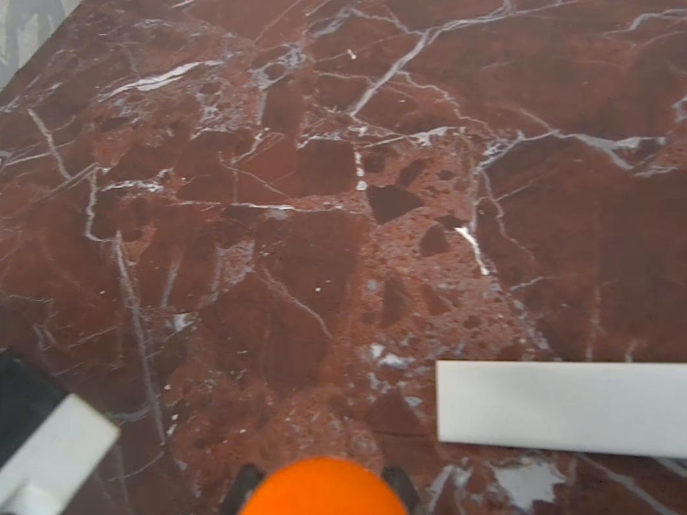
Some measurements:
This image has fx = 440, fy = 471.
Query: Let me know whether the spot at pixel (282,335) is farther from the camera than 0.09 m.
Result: yes
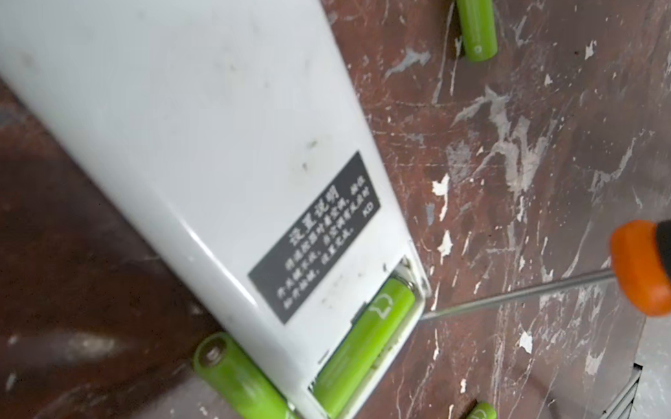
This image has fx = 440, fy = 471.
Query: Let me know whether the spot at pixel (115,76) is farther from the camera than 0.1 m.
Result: no
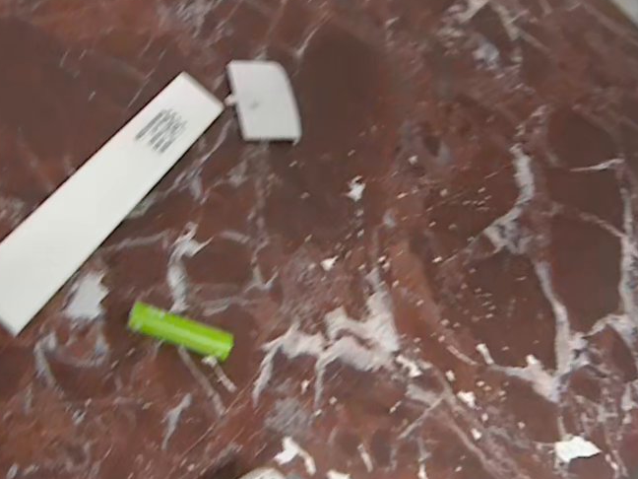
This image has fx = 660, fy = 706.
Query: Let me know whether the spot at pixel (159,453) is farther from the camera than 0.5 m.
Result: no
